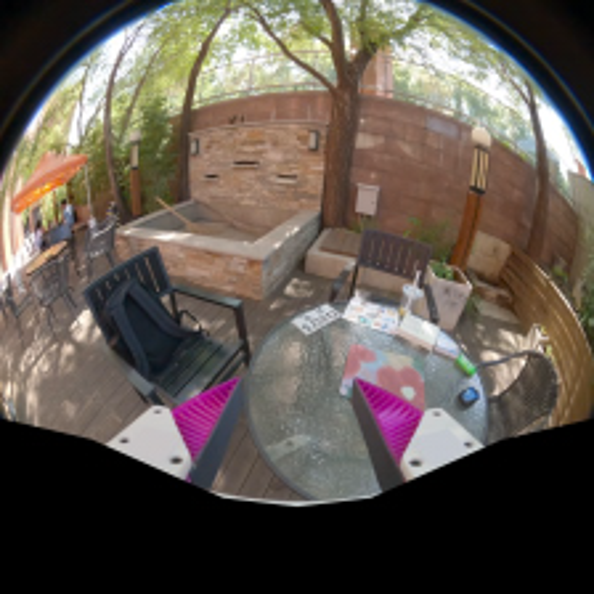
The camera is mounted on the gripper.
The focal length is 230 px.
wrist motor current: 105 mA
(1) I'd like the distance from the camera to the white planter at column 446, row 293. I need it in feet. Reply in plain English.
Solution: The camera is 5.6 feet from the white planter at column 446, row 293.
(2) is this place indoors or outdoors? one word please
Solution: outdoors
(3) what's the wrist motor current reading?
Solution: the wrist motor current is 105 mA.
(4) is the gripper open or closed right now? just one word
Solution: open
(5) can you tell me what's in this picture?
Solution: a gripper with pink fingers is held over a round glass table with papers and small items on it, on a shady patio with dark chairs, trees and a stone-faced raised structure.
